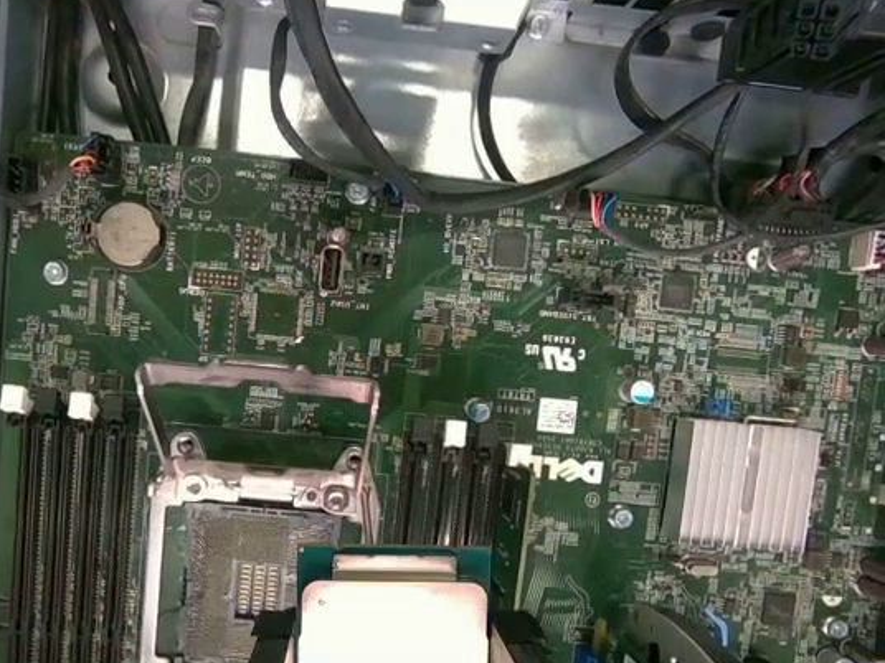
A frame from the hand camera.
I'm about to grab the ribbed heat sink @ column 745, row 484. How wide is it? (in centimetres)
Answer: roughly 4.7cm
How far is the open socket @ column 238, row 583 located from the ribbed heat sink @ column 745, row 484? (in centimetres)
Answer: roughly 17.2cm
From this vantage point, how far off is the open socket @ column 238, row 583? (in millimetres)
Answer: roughly 220mm
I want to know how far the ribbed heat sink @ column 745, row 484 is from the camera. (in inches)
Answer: roughly 8.4in
